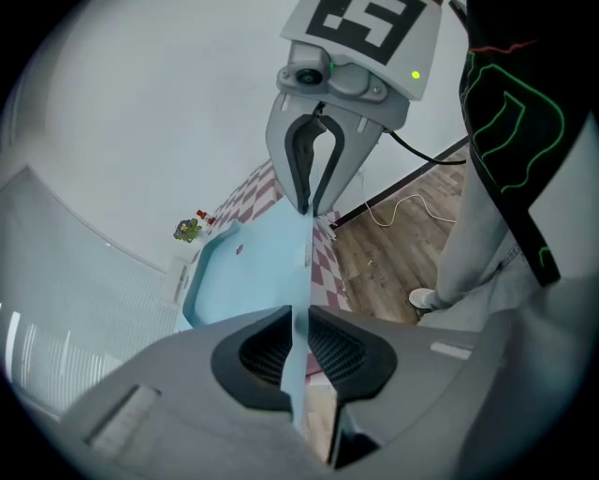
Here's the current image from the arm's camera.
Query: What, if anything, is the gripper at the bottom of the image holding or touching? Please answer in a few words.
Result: The edge of a light blue object
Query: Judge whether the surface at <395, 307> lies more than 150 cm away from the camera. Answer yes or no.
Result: no
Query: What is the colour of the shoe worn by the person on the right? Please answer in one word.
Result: White
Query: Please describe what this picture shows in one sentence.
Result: A wide-angle view from a gripper shows a second gripper opposite it, a light blue object and a checkered surface between them, and a person standing on a wood-look floor at the right.
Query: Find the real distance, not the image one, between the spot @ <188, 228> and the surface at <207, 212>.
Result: about 35.3 cm
